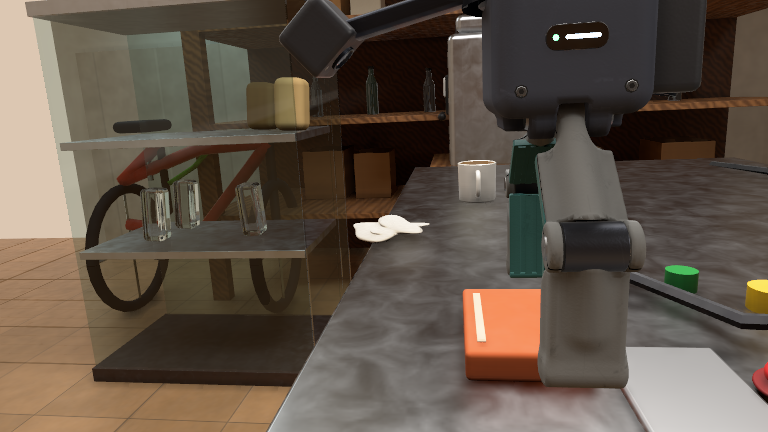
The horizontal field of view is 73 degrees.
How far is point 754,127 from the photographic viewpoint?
347.3 cm

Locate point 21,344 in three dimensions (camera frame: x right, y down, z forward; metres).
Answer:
(-1.774, 0.629, 2.558)

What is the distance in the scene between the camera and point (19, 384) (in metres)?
2.17

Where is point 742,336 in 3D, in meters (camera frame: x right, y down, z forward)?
(0.352, 0.118, 0.513)

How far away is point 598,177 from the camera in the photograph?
161 mm

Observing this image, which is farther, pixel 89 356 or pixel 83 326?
pixel 83 326

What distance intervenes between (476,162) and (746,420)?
952 mm

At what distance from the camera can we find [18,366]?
2.33 m

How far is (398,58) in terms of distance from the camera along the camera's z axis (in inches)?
136.28

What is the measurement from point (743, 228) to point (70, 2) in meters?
2.10

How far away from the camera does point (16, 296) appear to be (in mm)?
3258

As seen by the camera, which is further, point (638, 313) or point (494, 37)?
point (638, 313)

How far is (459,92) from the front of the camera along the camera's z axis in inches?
87.95

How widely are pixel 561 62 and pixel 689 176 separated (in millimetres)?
1506

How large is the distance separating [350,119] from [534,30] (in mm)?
2572

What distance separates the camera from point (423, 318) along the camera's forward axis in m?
0.59

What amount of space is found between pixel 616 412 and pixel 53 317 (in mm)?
3216

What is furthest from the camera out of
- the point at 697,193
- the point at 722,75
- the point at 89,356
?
the point at 722,75

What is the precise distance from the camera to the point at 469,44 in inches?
86.09

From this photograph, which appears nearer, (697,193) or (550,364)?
(550,364)

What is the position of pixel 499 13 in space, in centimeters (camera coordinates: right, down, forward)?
(3.7, -6.5, 16.8)

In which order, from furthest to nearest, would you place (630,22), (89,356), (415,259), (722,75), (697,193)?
1. (722,75)
2. (89,356)
3. (697,193)
4. (415,259)
5. (630,22)

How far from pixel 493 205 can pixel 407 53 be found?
2.49 m
